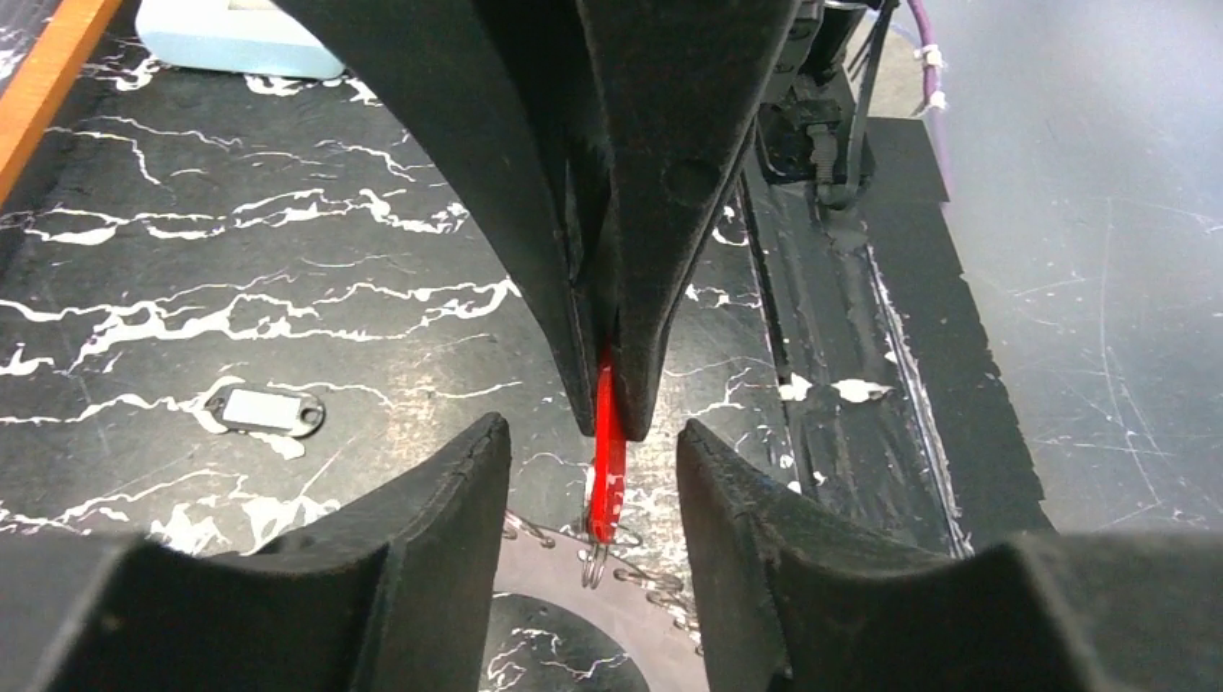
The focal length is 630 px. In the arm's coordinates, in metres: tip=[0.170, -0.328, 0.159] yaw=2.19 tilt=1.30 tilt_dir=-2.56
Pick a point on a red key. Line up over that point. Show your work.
Red key: at (609, 433)
Spot straight below the gripper: (590, 426)
Gap right in the image ~ 0.003 m
Gap up in the image ~ -0.007 m
Image right, in the arm's axes = (cos(yaw), sin(yaw)) = (cos(2.19), sin(2.19)) = (-0.580, 0.814)
Image up, in the arm's axes = (-sin(yaw), cos(yaw)) = (-0.814, -0.580)
Move = gap right * image right + gap up * image up = 0.003 * (-0.580, 0.814) + (-0.007) * (-0.814, -0.580) = (0.004, 0.007) m
New position = tip + move = (0.170, -0.328) + (0.004, 0.007) = (0.174, -0.321) m
Length of the move = sqrt(0.004**2 + 0.007**2) = 0.008 m
Lined up before the move (within 0.02 m)? 0.008 < 0.02, so yes
